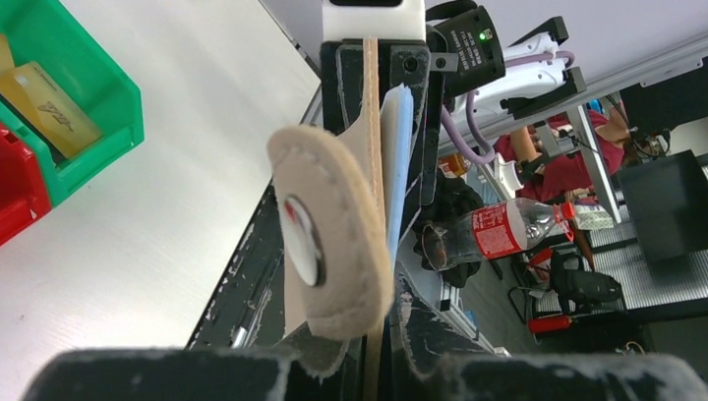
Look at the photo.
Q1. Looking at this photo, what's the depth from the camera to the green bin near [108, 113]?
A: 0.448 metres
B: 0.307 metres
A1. A

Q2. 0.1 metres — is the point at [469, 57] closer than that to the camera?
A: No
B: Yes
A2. A

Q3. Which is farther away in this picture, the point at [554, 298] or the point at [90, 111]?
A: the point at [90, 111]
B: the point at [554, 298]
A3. B

